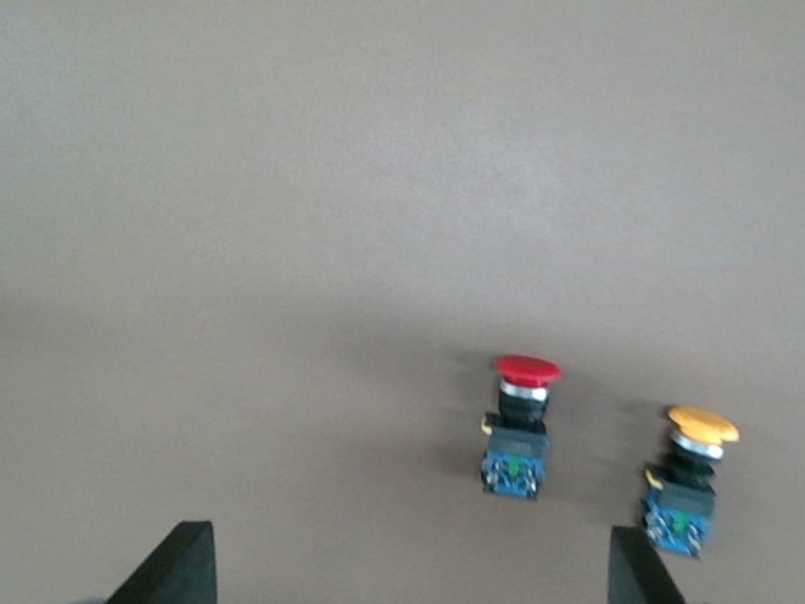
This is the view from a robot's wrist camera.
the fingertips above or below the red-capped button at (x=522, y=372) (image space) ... below
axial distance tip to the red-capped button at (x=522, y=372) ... 0.22m
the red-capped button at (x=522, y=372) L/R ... right
